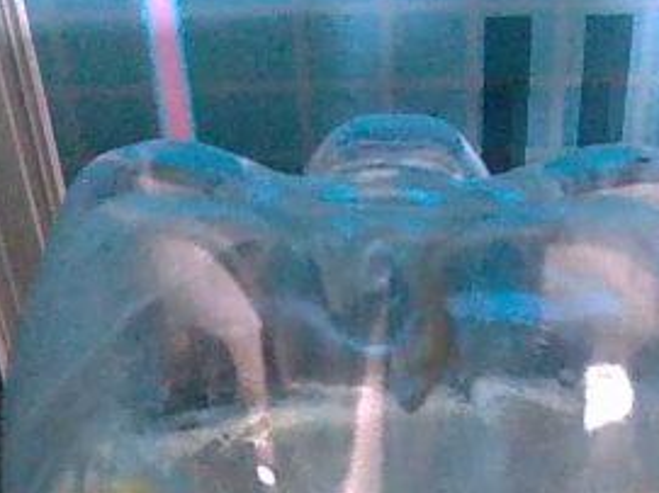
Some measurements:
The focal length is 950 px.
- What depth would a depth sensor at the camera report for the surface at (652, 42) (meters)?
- Approximately 0.397 m.
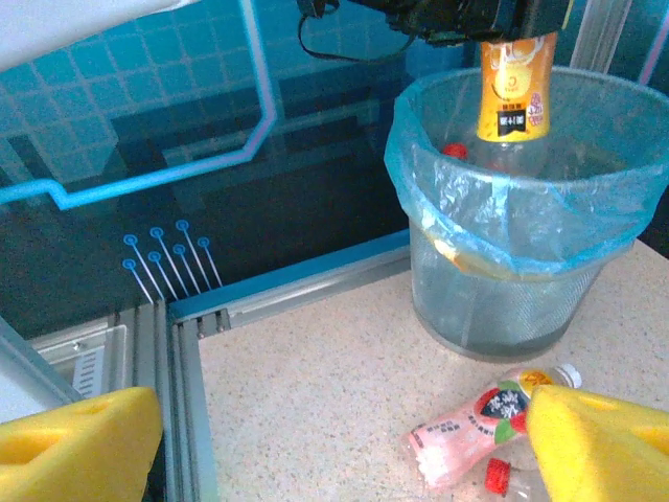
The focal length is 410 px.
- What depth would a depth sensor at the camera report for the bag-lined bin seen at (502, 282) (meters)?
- Approximately 0.389 m.
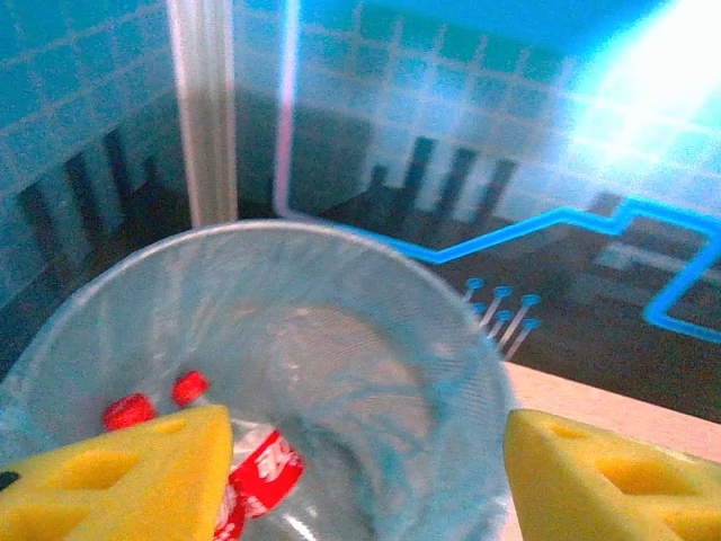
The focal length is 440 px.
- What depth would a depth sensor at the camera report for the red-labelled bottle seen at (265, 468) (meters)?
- Approximately 0.356 m.
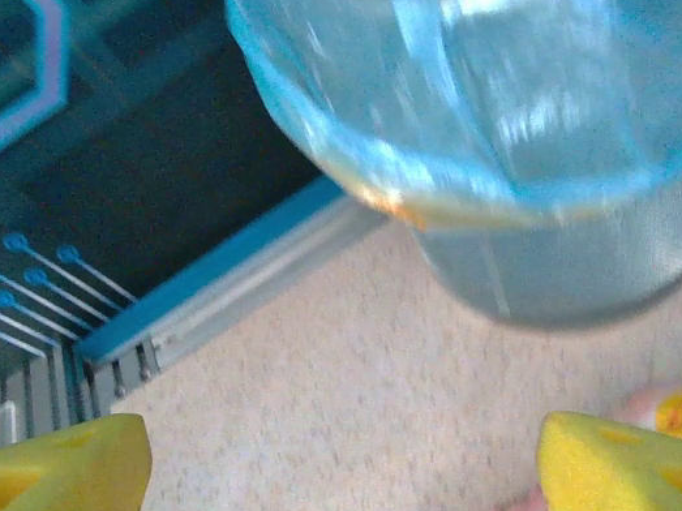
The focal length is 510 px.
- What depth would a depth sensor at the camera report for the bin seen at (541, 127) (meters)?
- Approximately 0.142 m.
